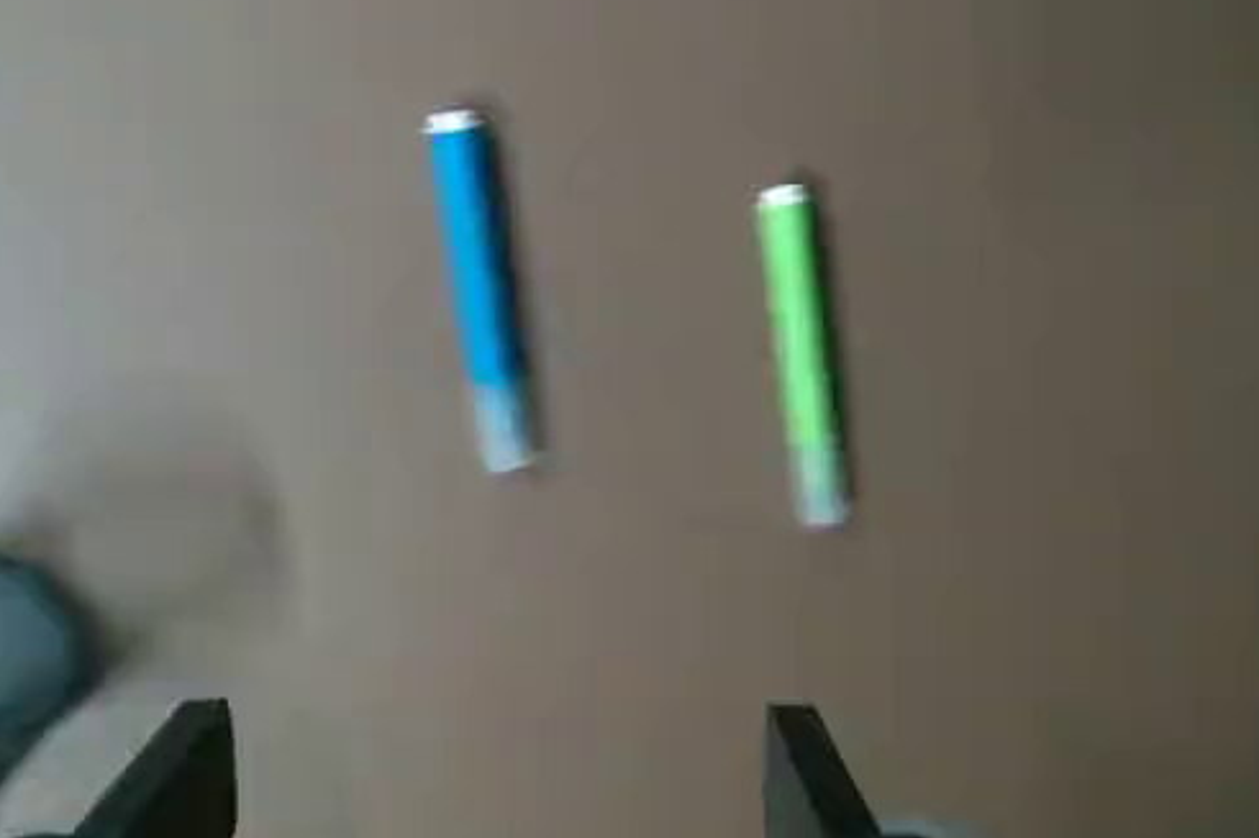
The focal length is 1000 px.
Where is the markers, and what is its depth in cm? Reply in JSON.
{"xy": [483, 290], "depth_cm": 37.0}
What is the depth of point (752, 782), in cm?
42.2
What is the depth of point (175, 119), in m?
0.36
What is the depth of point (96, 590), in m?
0.40
